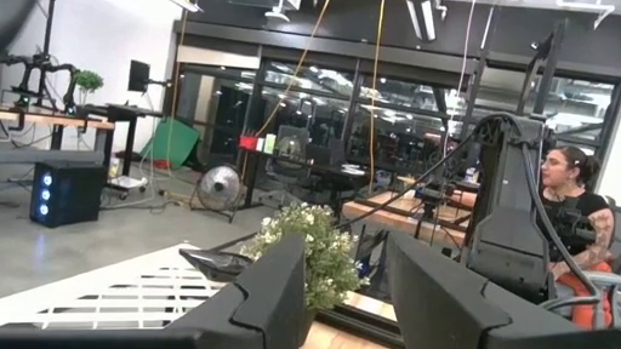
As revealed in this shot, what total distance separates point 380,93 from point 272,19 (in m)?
1.727

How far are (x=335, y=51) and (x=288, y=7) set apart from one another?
0.851 m

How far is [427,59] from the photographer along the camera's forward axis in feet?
14.536

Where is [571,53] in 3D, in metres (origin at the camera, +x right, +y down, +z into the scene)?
(2.587, -1.193, 3.858)

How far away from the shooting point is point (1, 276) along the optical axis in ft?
7.198

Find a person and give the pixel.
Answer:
[574, 201]

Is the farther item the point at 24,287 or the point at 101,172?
the point at 101,172

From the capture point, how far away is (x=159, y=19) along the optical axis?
16.547ft

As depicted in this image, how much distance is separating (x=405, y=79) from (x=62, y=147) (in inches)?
141.71

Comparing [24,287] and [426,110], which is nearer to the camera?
[24,287]

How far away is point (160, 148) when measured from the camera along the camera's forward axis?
17.405 feet

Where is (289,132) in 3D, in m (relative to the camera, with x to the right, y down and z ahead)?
(-0.232, -0.460, 4.371)

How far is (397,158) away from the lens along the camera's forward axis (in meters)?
4.496

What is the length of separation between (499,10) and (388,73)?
51.05 inches

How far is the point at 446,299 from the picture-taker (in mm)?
69

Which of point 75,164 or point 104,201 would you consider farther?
point 104,201

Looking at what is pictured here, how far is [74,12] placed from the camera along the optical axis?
402.8 centimetres

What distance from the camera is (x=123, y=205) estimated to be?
3.897 meters
